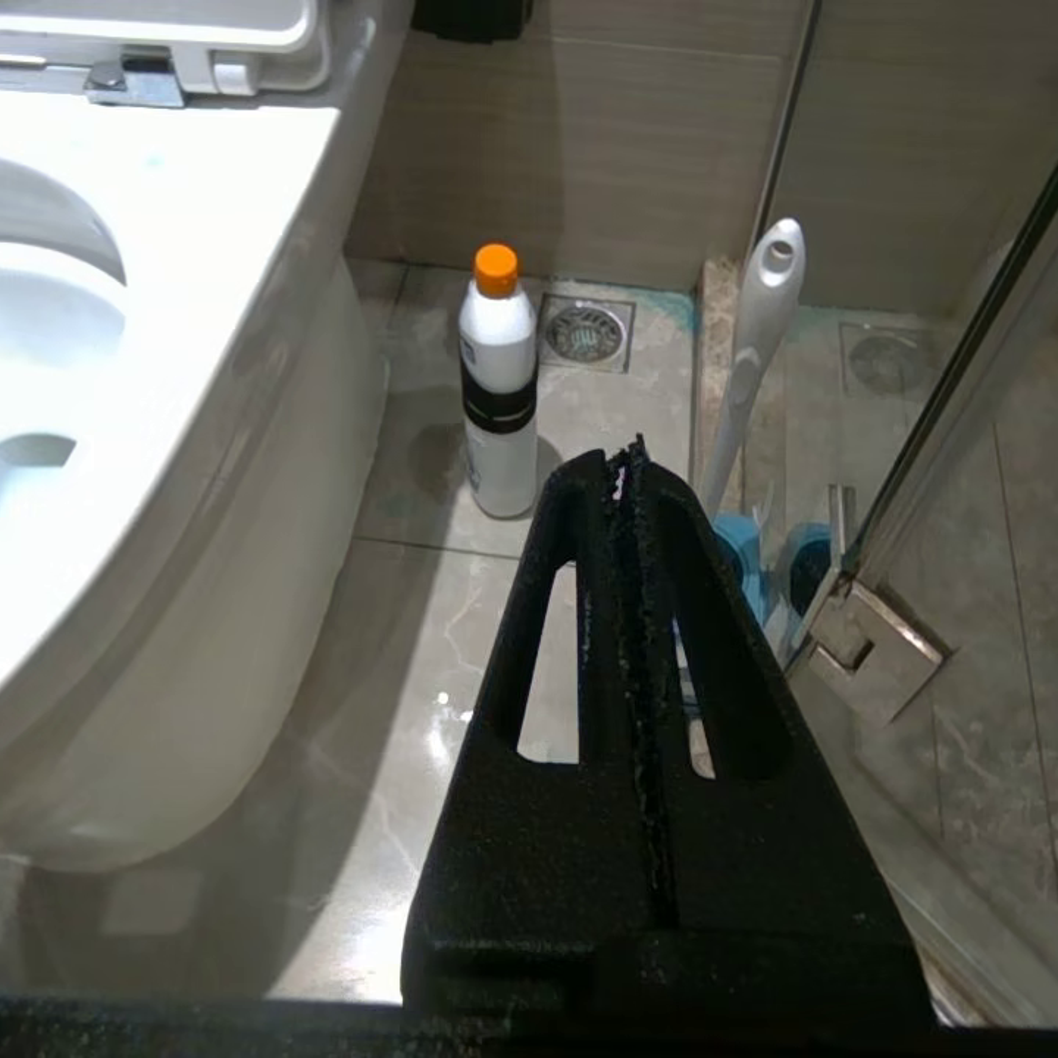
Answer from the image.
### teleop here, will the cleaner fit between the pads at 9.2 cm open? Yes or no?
yes

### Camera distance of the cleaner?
~74.7 cm

